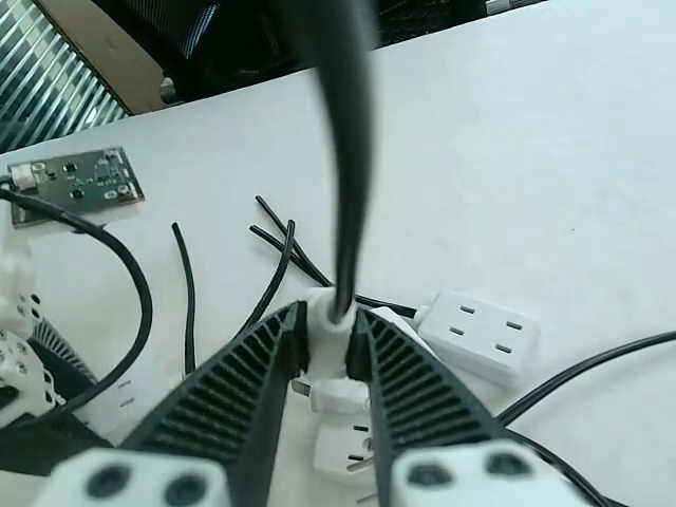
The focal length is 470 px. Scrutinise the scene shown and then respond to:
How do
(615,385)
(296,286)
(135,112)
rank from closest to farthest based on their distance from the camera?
(615,385)
(296,286)
(135,112)

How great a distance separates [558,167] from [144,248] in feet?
0.908

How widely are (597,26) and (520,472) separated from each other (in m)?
0.359

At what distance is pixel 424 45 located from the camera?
0.384 m

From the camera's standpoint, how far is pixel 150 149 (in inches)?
16.22

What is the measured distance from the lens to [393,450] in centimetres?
8.2

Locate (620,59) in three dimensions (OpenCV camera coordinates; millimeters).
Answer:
(177, -127, 311)

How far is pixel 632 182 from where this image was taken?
0.839 ft

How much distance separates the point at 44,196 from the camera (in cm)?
15.2

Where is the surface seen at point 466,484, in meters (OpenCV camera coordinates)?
(0.017, 0.034, 0.071)

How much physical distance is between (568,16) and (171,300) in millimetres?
347

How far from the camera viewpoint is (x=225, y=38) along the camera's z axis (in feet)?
2.163

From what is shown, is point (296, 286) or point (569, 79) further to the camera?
point (569, 79)

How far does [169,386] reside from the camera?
264 millimetres

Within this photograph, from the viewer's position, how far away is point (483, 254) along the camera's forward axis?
256 mm

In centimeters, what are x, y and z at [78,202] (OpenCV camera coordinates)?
(-8.7, -1.7, 15.3)

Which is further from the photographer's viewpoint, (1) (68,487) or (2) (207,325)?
(2) (207,325)

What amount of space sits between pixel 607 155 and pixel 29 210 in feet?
0.907

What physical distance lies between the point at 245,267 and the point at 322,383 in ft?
0.391

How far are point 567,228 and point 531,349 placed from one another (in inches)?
3.22

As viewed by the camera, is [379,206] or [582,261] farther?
[379,206]

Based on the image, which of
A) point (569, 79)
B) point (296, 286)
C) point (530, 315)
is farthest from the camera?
point (569, 79)

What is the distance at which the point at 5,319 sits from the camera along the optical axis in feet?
0.513
